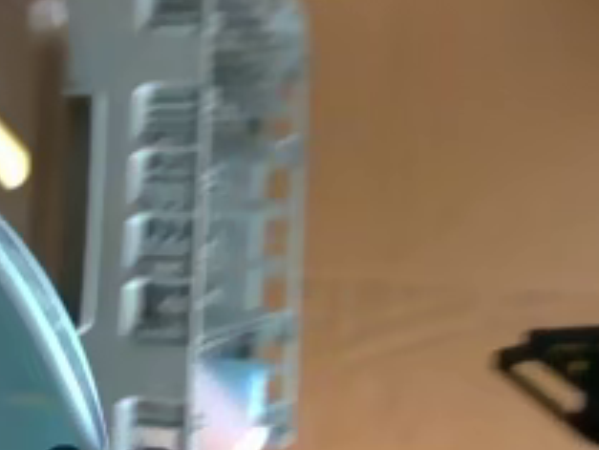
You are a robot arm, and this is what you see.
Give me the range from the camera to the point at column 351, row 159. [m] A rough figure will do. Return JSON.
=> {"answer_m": 1.17}
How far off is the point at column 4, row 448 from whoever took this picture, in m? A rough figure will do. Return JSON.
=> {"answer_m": 0.12}
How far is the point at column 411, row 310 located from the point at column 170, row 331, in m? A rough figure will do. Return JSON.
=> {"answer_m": 0.63}
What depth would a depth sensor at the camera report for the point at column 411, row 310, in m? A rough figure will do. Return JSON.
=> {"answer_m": 1.16}
